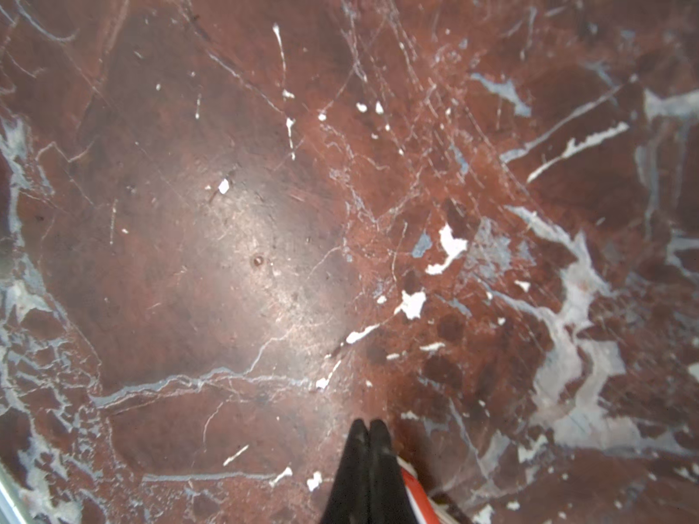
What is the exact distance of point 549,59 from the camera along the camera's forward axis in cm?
9.0

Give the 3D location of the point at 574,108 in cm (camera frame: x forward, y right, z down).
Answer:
(9.0, 7.2, -4.6)

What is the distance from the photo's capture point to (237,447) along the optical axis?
12.9 cm

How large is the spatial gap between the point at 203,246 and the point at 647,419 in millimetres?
172

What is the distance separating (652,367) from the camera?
9.3cm

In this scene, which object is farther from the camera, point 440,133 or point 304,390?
point 304,390

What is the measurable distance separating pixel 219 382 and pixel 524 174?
0.456ft

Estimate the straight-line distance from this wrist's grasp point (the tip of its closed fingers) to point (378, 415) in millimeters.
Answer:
22

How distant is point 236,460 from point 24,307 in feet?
0.39

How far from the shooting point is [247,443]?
0.417 feet

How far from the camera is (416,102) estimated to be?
100 millimetres

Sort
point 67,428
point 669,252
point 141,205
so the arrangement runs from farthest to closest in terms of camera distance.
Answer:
1. point 67,428
2. point 141,205
3. point 669,252

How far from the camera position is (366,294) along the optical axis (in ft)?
0.36

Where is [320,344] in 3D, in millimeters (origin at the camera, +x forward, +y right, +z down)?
(116, -11, 30)

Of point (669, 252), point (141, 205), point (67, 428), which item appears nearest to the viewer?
point (669, 252)

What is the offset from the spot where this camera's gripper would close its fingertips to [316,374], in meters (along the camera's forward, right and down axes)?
(0.024, -0.017, -0.009)

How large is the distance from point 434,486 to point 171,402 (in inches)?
4.53

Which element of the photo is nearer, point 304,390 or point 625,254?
point 625,254

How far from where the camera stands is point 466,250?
10.1 cm

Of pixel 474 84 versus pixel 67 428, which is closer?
pixel 474 84

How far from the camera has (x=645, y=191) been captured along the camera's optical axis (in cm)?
8.8

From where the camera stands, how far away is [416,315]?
0.11 m

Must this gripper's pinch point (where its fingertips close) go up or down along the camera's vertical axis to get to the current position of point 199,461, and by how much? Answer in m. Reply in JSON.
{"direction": "down", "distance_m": 0.031}

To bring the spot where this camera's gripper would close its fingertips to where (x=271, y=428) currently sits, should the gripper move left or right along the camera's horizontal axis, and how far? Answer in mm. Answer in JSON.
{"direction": "left", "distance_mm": 36}

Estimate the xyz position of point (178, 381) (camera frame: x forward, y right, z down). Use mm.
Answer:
(131, -73, 48)

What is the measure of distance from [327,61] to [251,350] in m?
0.11

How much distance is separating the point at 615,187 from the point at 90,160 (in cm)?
19.6
